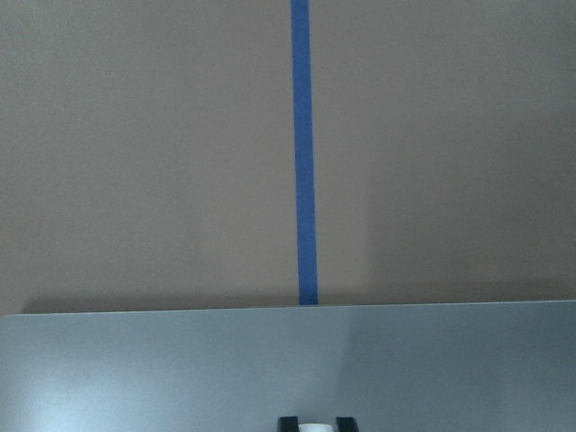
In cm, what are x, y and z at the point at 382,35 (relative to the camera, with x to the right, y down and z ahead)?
(5.2, -10.1, 23.2)

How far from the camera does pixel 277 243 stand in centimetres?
22.4

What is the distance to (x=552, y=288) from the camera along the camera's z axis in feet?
0.727

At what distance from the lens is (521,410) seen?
0.209m

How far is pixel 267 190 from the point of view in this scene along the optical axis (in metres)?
0.226

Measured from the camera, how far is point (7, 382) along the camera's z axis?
0.209 metres

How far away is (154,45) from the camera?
0.232 metres

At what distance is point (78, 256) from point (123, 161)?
2.20 inches

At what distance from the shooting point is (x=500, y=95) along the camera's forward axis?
0.753ft

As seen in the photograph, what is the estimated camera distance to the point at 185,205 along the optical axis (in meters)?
0.225

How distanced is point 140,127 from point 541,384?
24.8 centimetres

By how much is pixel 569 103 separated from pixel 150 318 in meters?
0.253

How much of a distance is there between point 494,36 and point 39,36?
25.4cm

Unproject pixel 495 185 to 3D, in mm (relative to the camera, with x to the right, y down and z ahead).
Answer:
(112, -17, 226)

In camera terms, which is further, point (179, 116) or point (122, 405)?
point (179, 116)

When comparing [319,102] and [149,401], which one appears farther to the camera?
[319,102]

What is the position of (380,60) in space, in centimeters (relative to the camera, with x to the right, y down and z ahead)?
(5.1, -8.7, 23.1)

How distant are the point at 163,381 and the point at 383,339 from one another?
11.3 centimetres

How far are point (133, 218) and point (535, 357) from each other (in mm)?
220

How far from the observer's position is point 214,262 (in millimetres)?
223
